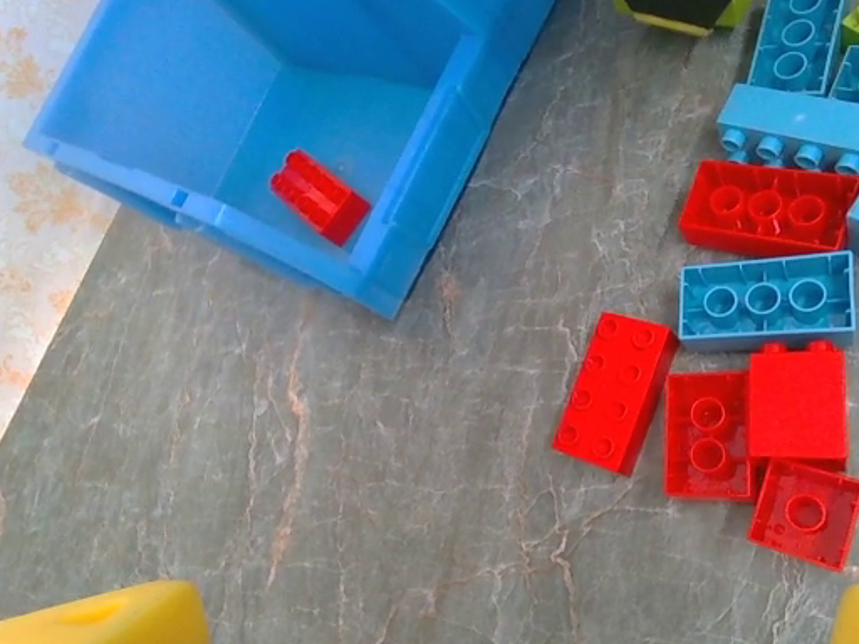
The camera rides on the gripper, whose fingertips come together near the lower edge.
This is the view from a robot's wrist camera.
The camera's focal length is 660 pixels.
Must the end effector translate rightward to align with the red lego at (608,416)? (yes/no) Yes.
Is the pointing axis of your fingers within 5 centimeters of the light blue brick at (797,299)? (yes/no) No.
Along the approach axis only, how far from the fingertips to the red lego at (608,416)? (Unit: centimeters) 16.7 centimeters.
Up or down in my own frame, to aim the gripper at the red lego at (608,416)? Down.
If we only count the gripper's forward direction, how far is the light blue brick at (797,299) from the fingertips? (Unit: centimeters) 17.5 centimeters.
